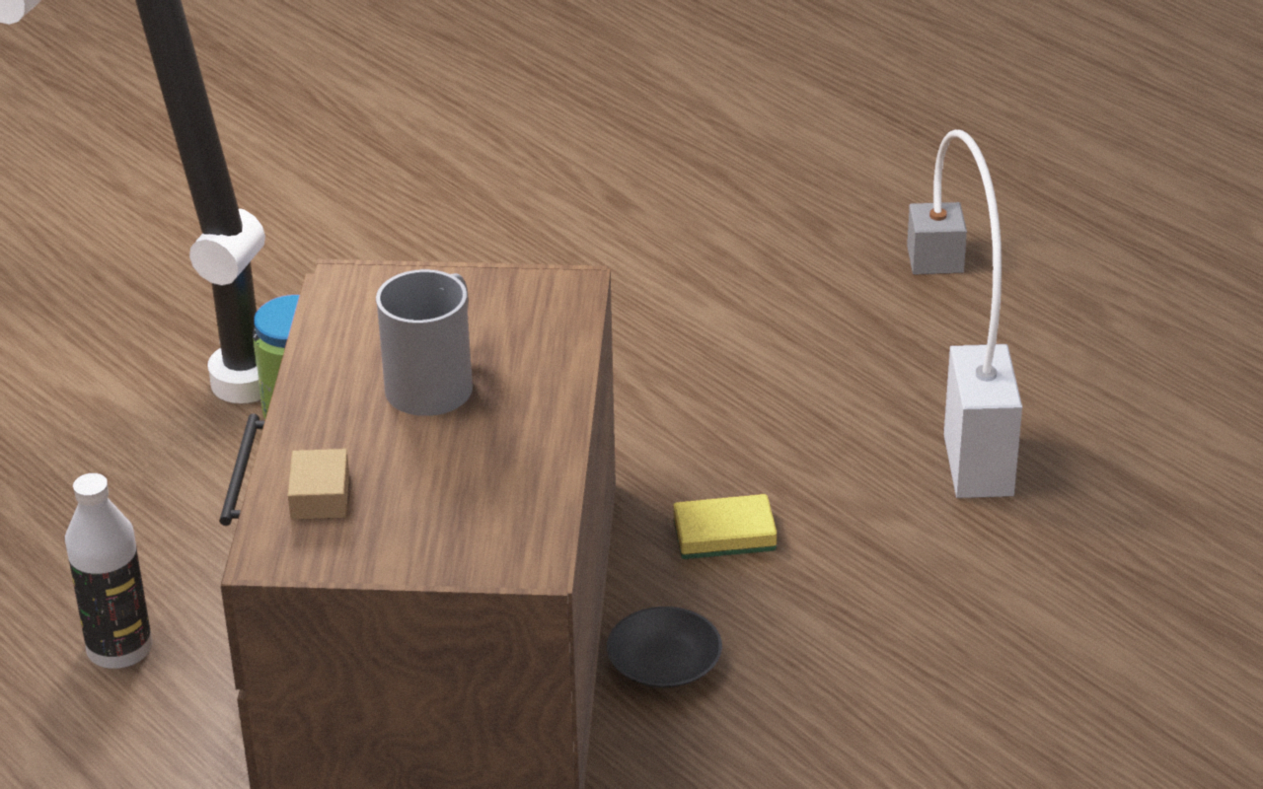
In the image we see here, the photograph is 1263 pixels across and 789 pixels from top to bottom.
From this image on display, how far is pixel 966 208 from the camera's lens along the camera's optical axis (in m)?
3.144

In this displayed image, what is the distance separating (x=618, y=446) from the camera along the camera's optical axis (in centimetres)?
280.6

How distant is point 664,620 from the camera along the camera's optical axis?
257.4 centimetres

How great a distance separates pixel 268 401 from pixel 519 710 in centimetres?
63.8

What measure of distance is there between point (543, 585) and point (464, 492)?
140mm

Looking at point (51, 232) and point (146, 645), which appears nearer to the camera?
point (146, 645)

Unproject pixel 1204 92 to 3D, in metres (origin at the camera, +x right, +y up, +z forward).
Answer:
(0.710, 0.375, 3.339)

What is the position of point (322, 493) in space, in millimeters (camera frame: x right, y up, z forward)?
(-263, -84, 2285)

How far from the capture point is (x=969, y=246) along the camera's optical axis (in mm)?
3084

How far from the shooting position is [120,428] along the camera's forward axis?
111.88 inches

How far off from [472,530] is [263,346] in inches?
22.22

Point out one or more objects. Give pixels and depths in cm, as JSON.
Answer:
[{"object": "box", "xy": [319, 483], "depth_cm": 229.5}, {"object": "mug", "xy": [425, 341], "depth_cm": 236.1}]

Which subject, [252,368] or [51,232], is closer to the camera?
[252,368]

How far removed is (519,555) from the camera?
226.0 cm

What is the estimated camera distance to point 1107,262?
3053 mm

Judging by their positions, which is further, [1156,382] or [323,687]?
[1156,382]

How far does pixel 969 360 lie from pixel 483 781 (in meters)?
0.699

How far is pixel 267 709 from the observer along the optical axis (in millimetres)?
2323
